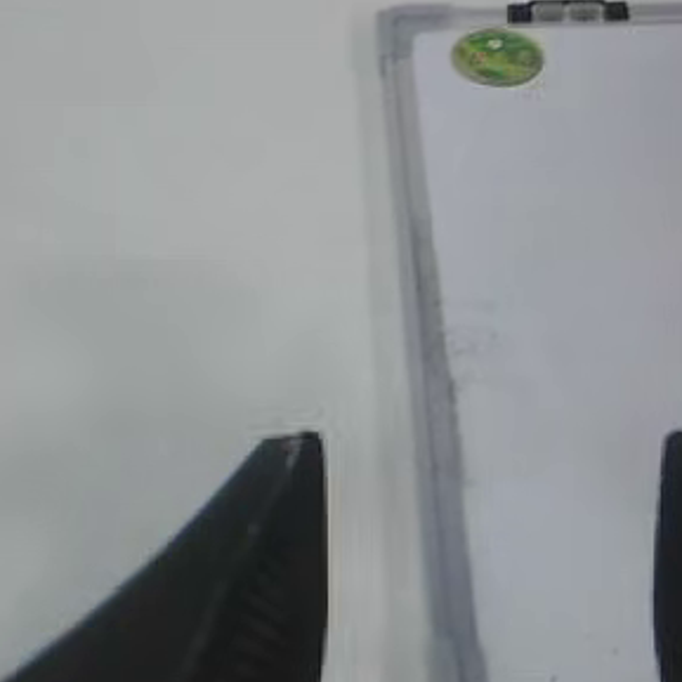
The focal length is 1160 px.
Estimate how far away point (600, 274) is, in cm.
57.6
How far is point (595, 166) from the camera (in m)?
0.631
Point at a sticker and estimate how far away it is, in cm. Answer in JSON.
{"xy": [503, 60], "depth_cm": 69.3}
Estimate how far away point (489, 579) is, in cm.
46.1
